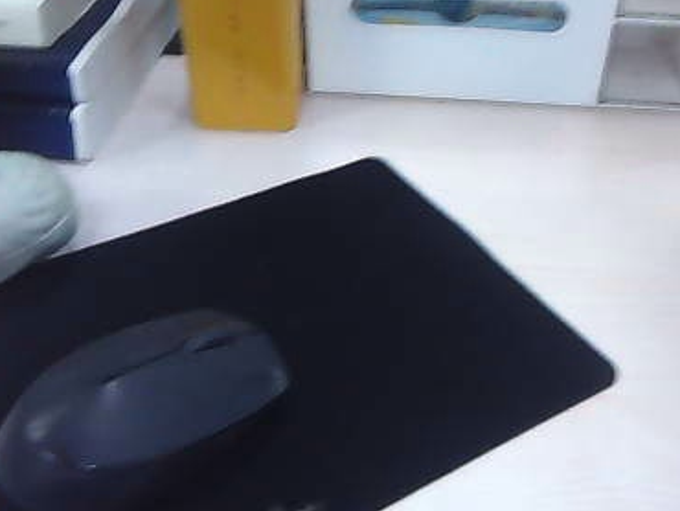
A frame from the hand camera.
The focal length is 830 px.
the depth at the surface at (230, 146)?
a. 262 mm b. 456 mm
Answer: b
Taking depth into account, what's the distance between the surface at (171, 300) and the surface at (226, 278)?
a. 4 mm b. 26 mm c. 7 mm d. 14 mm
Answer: b
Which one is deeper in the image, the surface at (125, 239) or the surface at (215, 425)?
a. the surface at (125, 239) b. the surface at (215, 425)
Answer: a
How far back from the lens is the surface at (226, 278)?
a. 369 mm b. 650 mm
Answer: a
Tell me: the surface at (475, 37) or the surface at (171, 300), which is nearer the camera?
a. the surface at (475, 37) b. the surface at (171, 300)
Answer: b
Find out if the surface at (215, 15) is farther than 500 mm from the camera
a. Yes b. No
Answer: b
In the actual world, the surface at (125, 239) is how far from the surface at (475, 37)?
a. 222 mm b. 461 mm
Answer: a
